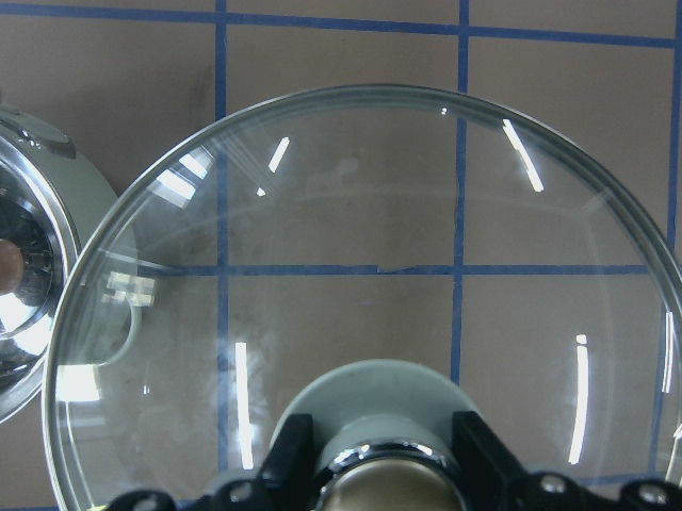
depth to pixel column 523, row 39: 49.4 cm
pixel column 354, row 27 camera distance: 47.3 cm
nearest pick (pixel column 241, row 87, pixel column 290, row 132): Pixel column 290, row 132
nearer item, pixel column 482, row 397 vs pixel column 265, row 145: Pixel column 265, row 145
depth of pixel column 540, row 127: 17.2 cm
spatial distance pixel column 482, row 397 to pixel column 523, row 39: 36.9 cm
